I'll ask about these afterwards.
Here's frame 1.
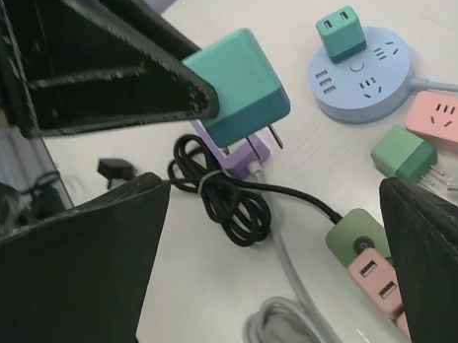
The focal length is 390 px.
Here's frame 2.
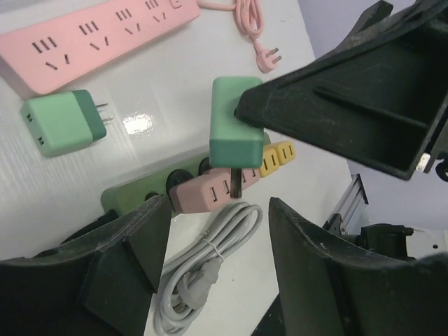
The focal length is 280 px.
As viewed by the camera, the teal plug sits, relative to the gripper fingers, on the left.
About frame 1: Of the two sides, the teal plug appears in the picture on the right.
